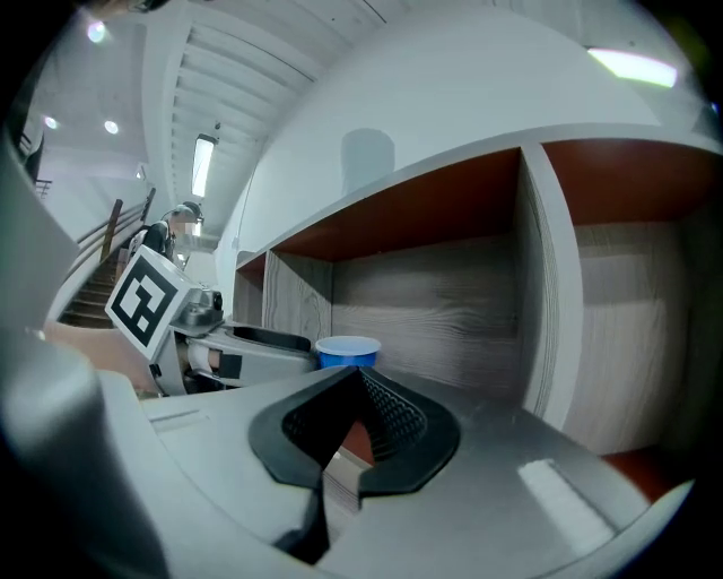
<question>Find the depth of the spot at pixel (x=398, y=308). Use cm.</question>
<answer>24.1</answer>
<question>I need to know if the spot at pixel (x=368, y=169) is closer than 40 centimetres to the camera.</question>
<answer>Yes</answer>
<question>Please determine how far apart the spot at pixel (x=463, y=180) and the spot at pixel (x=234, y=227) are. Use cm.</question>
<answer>210.0</answer>
